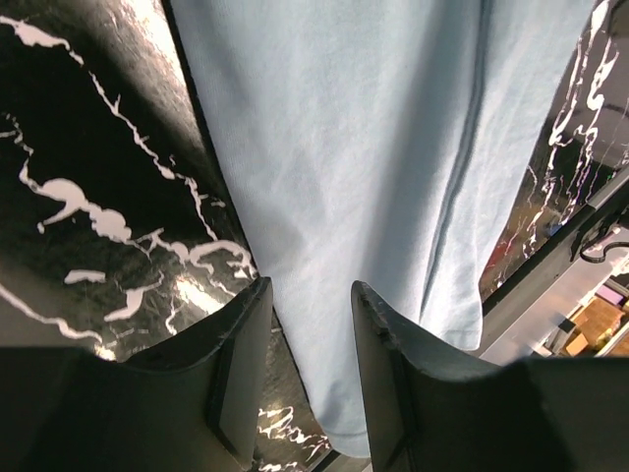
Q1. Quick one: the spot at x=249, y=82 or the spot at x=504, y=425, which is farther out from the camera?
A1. spot at x=249, y=82

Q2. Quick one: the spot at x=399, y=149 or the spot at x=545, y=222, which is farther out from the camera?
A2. spot at x=545, y=222

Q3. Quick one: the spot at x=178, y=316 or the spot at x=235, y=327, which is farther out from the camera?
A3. spot at x=178, y=316

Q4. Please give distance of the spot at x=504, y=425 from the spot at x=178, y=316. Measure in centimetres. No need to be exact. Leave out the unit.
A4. 14

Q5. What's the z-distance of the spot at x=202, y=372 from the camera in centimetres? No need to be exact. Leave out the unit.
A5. 6

